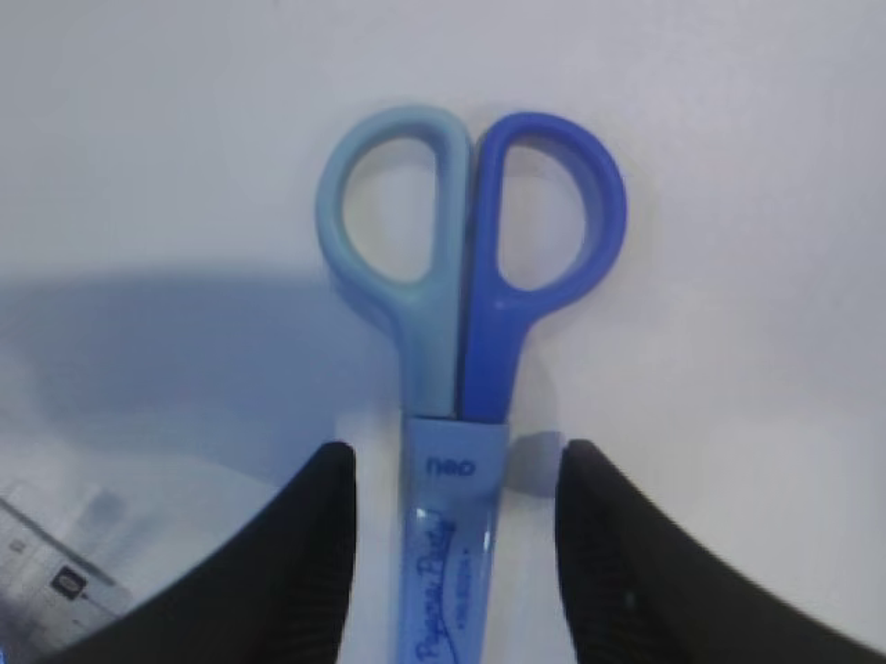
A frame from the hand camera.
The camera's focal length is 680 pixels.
Measured in the wrist cam image, the blue scissors at 464,318's vertical distance from the end effector's aim line is 3.1 cm up.
The z-distance from the camera to the blue scissors at 464,318 is 12.1 cm.
